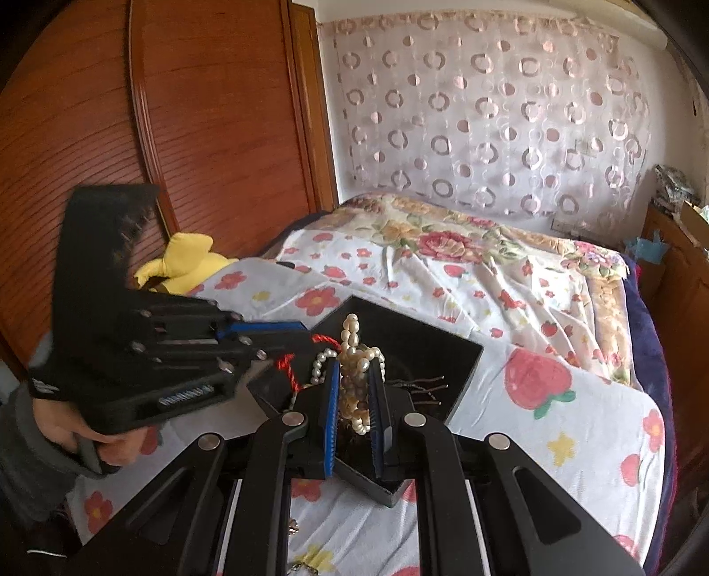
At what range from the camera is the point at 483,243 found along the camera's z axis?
0.961 meters

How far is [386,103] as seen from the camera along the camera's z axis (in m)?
1.585

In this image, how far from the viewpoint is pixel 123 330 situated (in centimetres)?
11.1

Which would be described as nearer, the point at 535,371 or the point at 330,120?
the point at 535,371

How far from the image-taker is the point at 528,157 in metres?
1.314

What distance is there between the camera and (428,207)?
1227 millimetres

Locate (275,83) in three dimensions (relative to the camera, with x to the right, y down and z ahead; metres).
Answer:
(-0.320, -0.892, 0.835)

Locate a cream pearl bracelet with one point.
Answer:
(352,350)

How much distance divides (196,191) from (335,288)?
28.27 inches

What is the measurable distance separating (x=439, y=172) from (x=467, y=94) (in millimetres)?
630

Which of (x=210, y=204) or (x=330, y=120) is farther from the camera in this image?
(x=330, y=120)

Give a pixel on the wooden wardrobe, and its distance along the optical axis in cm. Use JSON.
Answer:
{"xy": [177, 133], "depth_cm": 60.5}

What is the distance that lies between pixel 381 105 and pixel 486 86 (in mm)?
776

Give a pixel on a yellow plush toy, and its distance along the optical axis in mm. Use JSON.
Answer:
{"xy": [185, 262], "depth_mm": 601}

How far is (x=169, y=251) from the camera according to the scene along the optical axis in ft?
1.841

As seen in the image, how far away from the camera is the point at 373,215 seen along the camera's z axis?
1148 millimetres

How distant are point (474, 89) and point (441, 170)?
2.180ft

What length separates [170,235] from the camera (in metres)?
0.712

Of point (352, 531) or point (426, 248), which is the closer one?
point (352, 531)

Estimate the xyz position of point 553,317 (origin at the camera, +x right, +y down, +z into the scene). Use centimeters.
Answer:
(54.8, 5.1, 59.9)
